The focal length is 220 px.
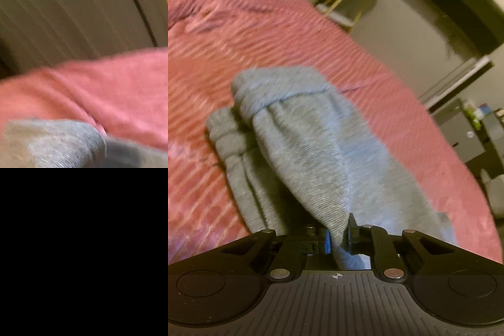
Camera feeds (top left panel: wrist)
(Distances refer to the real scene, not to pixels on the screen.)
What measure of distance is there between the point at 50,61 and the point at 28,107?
1.150 meters

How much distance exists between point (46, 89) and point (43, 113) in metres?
0.079

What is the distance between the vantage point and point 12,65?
1825 millimetres

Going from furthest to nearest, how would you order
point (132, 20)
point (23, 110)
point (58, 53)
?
1. point (58, 53)
2. point (132, 20)
3. point (23, 110)

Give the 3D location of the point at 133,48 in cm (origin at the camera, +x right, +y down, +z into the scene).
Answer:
(26.5, -19.2, 116.3)

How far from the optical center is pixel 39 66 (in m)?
1.688

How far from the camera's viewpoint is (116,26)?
110.8 cm

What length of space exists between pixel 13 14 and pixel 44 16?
0.257 m

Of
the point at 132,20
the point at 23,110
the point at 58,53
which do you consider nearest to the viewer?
the point at 23,110

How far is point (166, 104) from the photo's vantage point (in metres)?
0.270

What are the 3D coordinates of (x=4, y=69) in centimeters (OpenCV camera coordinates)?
(-65.8, -14.2, 180.6)

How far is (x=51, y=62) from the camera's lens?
1.603m

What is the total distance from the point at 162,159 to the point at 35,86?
1.277 ft

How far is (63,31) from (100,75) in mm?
957

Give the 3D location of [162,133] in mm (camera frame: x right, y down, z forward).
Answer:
(87, 51, 233)

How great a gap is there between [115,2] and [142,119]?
85.5 centimetres

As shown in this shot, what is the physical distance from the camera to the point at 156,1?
0.905 metres

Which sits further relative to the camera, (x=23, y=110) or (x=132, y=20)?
(x=132, y=20)

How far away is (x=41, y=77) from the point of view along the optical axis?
0.545m

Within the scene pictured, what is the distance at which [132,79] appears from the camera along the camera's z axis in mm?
358

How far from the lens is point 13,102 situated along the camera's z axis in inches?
20.79
